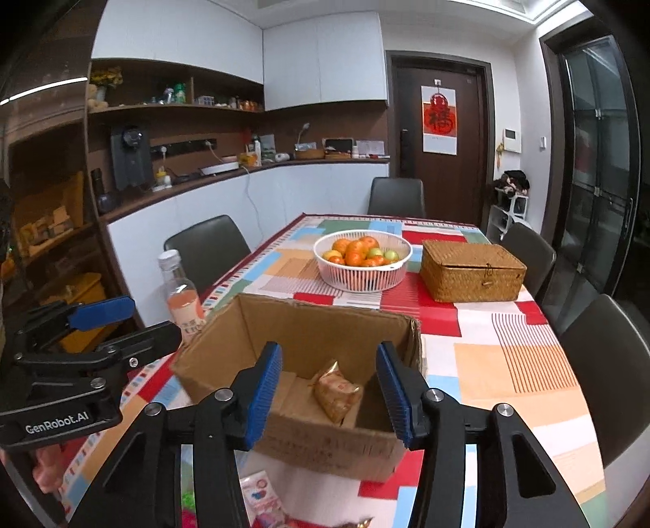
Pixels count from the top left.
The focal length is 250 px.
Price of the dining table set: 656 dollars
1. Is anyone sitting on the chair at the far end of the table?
No, it's empty.
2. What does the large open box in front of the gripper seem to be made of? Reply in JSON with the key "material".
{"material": "cardboard"}
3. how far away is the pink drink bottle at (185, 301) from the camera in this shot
Approximately 15.3 inches
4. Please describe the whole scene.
A dining table with a colourful patchwork cloth holds an open box with a shiny packet inside, a white basket of orange fruit, a woven lidded container and a bottle. Dark chairs stand around it, with a curved counter and white cupboards behind and a dark door decorated with a red and white hanging. Black gripper jaws with blue pads reach in from the bottom of the view.
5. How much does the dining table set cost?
The dining table set costs 656 dollars.
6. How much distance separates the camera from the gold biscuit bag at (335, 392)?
Approximately 11.6 inches
